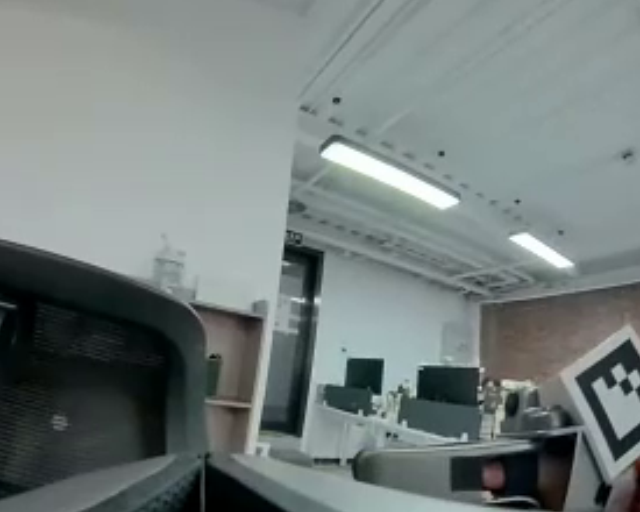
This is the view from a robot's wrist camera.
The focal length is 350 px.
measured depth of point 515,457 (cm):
18
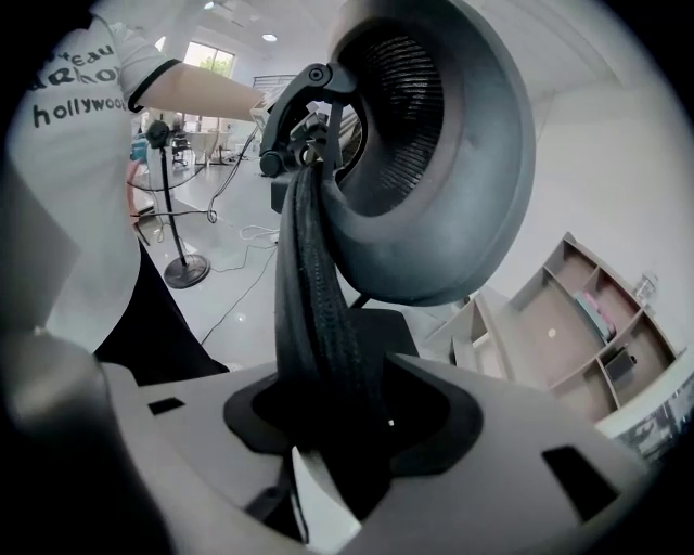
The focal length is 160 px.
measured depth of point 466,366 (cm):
91
